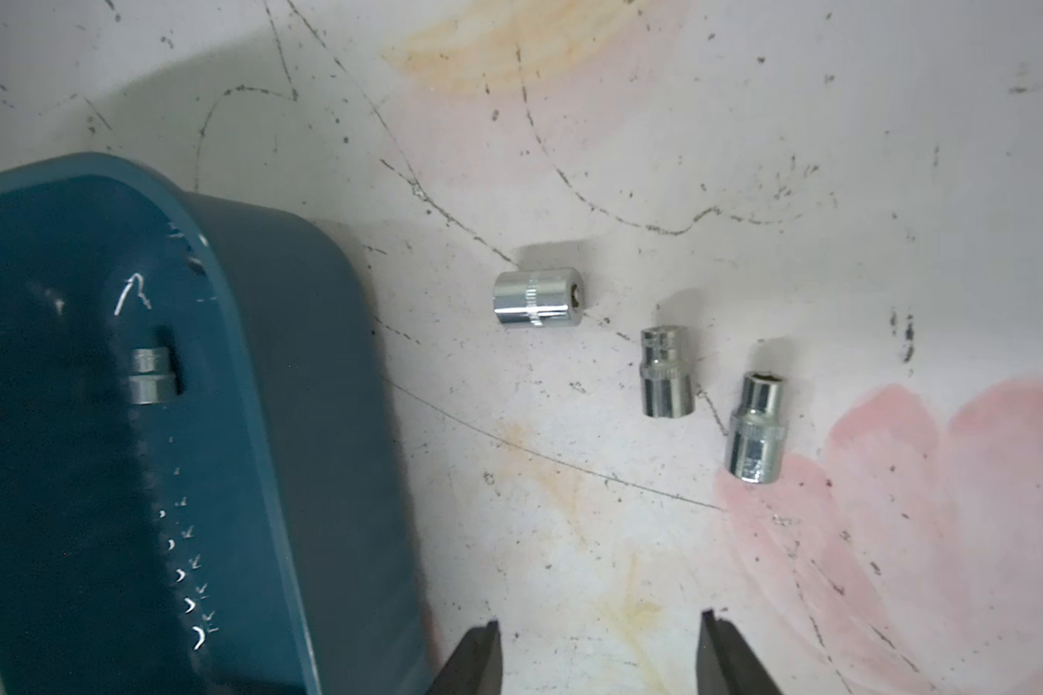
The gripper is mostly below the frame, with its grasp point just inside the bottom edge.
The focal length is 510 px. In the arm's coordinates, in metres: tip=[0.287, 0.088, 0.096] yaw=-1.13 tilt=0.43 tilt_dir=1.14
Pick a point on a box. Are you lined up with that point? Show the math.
Box: pixel (313, 390)
Where the gripper would land: (665, 485)
Offset right in the picture ≈ -0.101 m
Offset up in the picture ≈ 0.033 m
Picture right, in the arm's axes = (cos(yaw), sin(yaw)) = (cos(-1.13), sin(-1.13)) = (0.427, -0.904)
Picture up, in the arm's axes = (-sin(yaw), cos(yaw)) = (0.904, 0.427)
Move = offset right · picture right + offset up · picture up = -0.101 · (0.427, -0.904) + 0.033 · (0.904, 0.427) = (-0.013, 0.105) m
Goal = tip + move = (0.287, 0.088) + (-0.013, 0.105) = (0.274, 0.193) m
Distance to move = √((-0.013)² + 0.105²) = 0.106 m
Lined up (within 0.02 m)? 0.106 ≥ 0.02, so no
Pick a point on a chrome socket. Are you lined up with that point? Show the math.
Chrome socket: pixel (151, 377)
Where the gripper would land: (665, 485)
Offset right in the picture ≈ -0.232 m
Offset up in the picture ≈ 0.024 m
Picture right, in the arm's axes = (cos(yaw), sin(yaw)) = (cos(-1.13), sin(-1.13)) = (0.427, -0.904)
Picture up, in the arm's axes = (-sin(yaw), cos(yaw)) = (0.904, 0.427)
Move = offset right · picture right + offset up · picture up = -0.232 · (0.427, -0.904) + 0.024 · (0.904, 0.427) = (-0.077, 0.220) m
Goal = tip + move = (0.287, 0.088) + (-0.077, 0.220) = (0.210, 0.308) m
Distance to move = √((-0.077)² + 0.220²) = 0.233 m
Lined up (within 0.02 m)? 0.233 ≥ 0.02, so no
